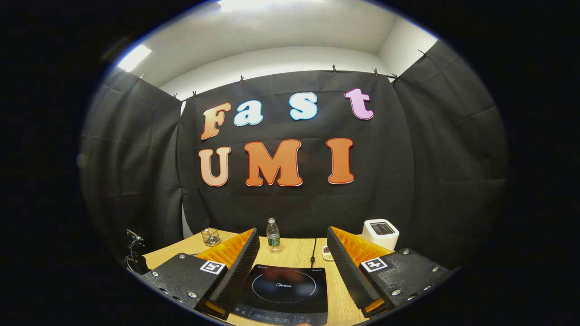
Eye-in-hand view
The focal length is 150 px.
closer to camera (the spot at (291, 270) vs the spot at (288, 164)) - the spot at (291, 270)
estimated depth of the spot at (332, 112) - 81.1 centimetres
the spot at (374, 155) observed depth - 75.0 centimetres
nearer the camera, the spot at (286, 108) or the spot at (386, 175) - the spot at (386, 175)
